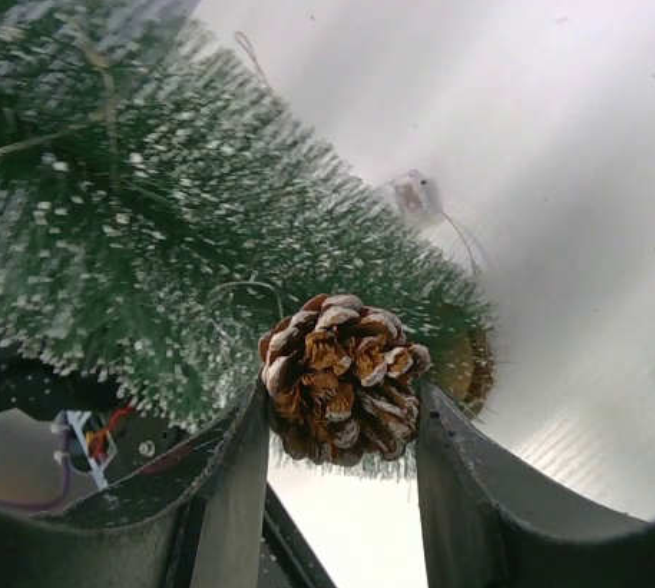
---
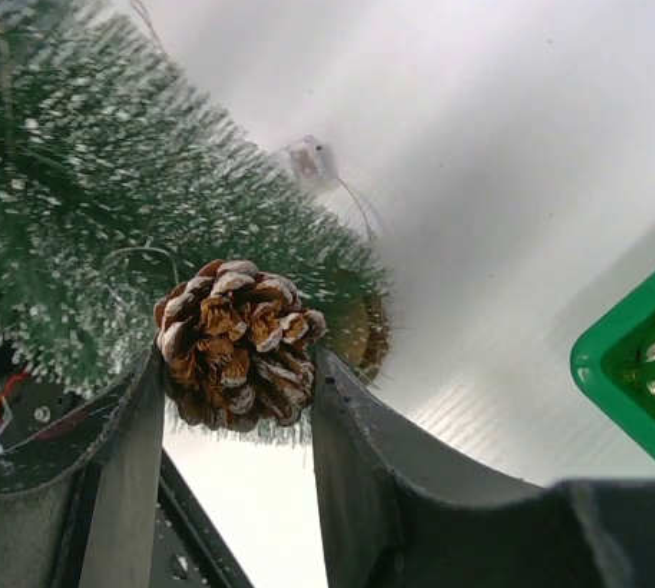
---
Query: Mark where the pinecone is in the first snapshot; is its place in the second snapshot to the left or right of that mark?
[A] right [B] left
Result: B
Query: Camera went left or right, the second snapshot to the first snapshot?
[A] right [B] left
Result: B
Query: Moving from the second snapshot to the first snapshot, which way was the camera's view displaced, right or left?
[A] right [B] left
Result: B
